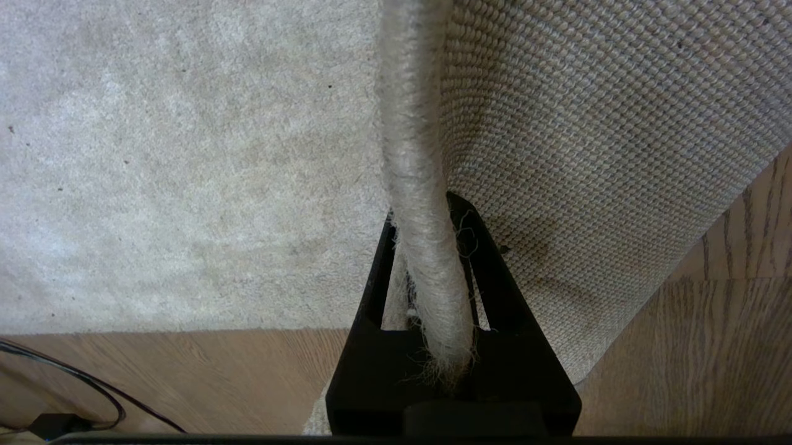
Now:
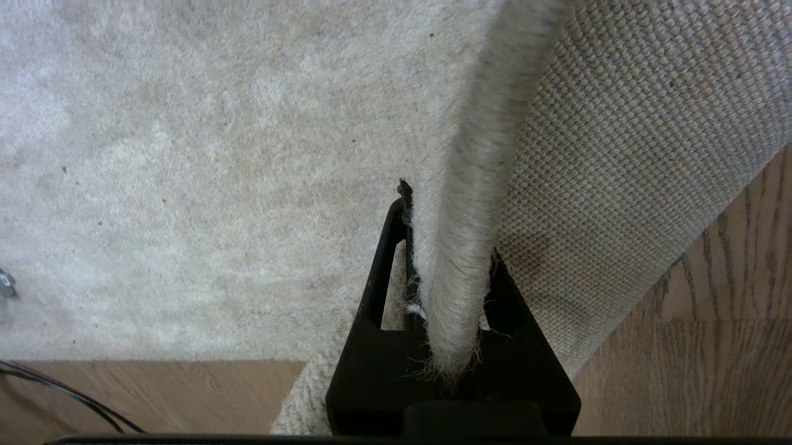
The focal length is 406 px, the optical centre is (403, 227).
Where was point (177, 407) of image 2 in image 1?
[168, 378]
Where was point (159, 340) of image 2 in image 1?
[140, 312]
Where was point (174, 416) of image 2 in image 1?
[166, 387]
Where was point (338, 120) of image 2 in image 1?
[311, 61]
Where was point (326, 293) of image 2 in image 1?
[310, 259]
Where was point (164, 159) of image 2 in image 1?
[121, 114]
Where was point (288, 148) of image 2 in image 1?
[256, 97]
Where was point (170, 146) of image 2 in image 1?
[125, 99]
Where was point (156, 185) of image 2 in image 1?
[115, 144]
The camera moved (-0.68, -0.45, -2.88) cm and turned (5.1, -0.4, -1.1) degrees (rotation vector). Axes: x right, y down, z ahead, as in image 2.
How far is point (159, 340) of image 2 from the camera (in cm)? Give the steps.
Same point in image 1: (140, 312)
Lens distortion: small
With the camera's turn undone = (140, 312) rotated by (-5.1, 0.4, 1.1) degrees = (136, 345)
Shift in x = 136 - 159 = -23 px
Pixels from centre = 136 - 403 = -267 px
Depth = (focal length * move right - pixels from centre * move ahead) / shift = (406 * (-0.68) - (-267) * (-2.88)) / (-23) = (-276.08 - 768.96) / (-23) = -1045.04 / (-23) = 45.4 cm
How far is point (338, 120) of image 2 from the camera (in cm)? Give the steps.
Same point in image 1: (311, 61)
Lens distortion: small
With the camera's turn undone = (311, 61) rotated by (-5.1, 0.4, 1.1) degrees = (320, 100)
Shift in y = 100 - 120 = -20 px
Pixels from centre = 100 - 227 = -127 px
Depth = (focal length * move down - pixels from centre * move ahead) / shift = (406 * (-0.45) - (-127) * (-2.88)) / (-20) = (-182.7 - 365.76) / (-20) = -548.46 / (-20) = 27.4 cm
